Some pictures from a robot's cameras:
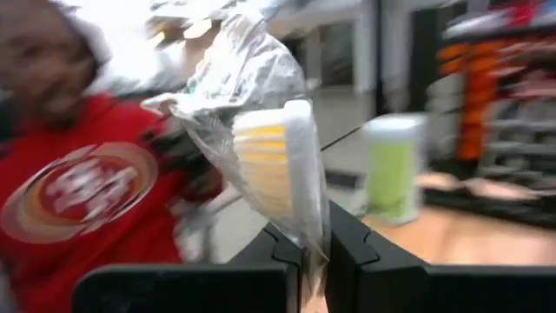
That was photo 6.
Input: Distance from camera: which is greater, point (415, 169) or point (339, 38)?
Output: Point (339, 38).
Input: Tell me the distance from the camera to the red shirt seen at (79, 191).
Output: Looks like 0.6 m.
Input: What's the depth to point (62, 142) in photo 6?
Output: Roughly 0.5 m.
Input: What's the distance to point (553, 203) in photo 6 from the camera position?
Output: The depth is 0.6 m.
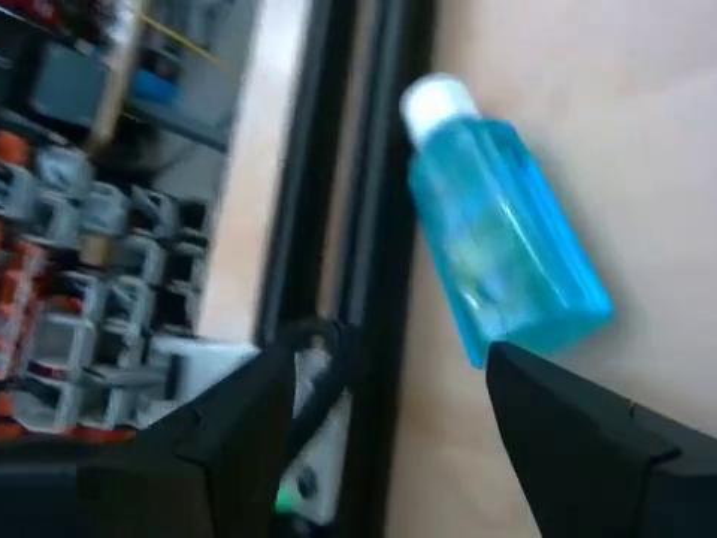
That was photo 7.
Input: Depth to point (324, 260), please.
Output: Depth: 0.2 m.
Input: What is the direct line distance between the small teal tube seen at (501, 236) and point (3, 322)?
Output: Close to 1.7 m.
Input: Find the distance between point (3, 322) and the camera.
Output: Approximately 1.4 m.
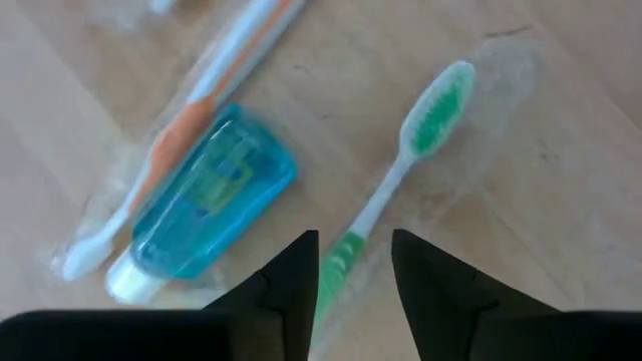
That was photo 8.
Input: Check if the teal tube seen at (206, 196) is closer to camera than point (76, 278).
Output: Yes
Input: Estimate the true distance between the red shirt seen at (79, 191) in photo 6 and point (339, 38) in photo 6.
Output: Somewhere around 5.4 m.
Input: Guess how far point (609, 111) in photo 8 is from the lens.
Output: About 0.1 m.
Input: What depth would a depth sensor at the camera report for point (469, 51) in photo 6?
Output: I'd say 2.1 m.
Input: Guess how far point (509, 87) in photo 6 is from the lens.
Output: 1.8 m or so.
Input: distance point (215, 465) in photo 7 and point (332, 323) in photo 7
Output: Roughly 0.1 m in a straight line.
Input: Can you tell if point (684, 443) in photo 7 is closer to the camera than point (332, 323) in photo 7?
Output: Yes
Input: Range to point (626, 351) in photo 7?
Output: That's 0.1 m.
